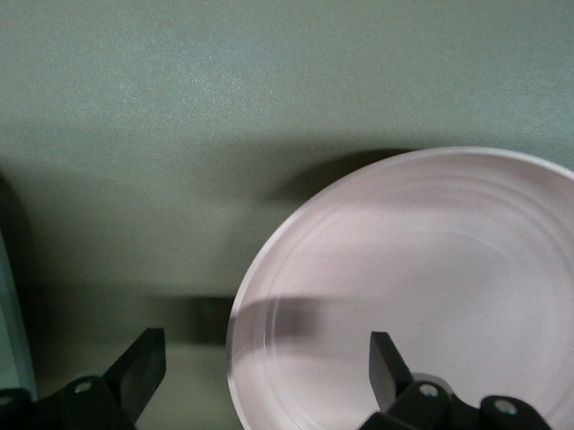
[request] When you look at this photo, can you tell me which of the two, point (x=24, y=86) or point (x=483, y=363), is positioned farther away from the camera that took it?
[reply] point (x=483, y=363)
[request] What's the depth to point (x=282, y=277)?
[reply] approximately 17.2 centimetres
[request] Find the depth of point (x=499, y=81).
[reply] approximately 15.2 centimetres
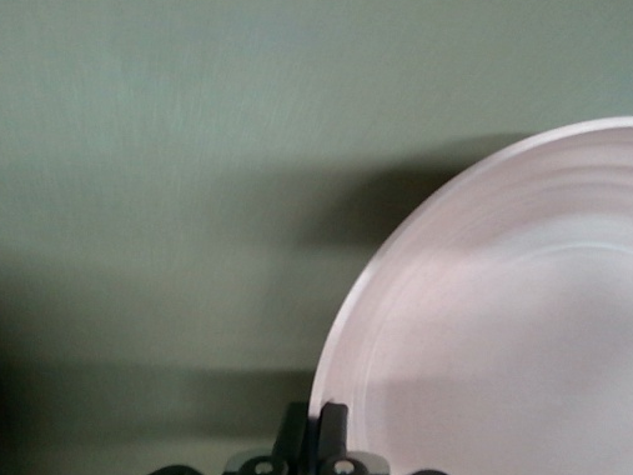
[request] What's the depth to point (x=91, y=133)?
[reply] approximately 17.5 centimetres
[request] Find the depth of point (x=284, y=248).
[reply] approximately 17.7 centimetres
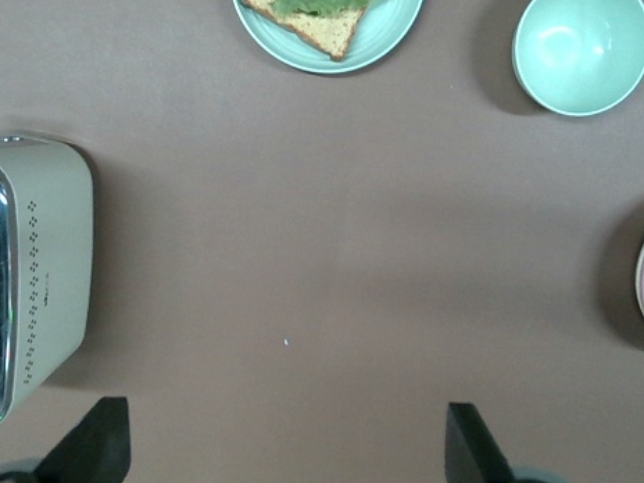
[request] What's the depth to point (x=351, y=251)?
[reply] approximately 60.6 centimetres
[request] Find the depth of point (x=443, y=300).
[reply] approximately 61.9 centimetres
